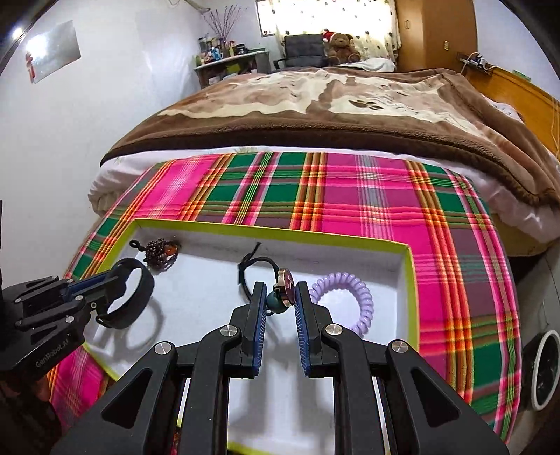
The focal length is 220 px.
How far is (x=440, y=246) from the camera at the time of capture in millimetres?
163

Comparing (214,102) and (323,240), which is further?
(214,102)

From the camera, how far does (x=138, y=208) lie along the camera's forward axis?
28.1 cm

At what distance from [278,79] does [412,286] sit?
1.337 metres

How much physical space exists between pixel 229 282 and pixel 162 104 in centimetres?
200.3

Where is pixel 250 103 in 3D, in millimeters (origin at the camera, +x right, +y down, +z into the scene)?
(-105, -490, 694)

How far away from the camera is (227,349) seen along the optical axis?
0.068 meters

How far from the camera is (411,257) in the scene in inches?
5.08

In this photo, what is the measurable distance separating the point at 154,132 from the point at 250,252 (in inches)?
23.35

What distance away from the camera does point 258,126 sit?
16.51 inches

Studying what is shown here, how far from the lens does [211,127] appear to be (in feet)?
1.516

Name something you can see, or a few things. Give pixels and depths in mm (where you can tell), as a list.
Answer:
- round charm [285,285]: 119 mm
- black cord [259,260]
- green-rimmed tray [412,280]: 120 mm

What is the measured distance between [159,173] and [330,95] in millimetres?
765

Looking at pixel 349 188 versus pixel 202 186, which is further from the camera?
pixel 202 186

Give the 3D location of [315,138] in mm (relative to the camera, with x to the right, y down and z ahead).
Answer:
(72, -188, 388)

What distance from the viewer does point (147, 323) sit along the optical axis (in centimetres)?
15.6

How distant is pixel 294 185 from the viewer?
250 millimetres

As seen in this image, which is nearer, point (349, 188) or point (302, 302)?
point (302, 302)
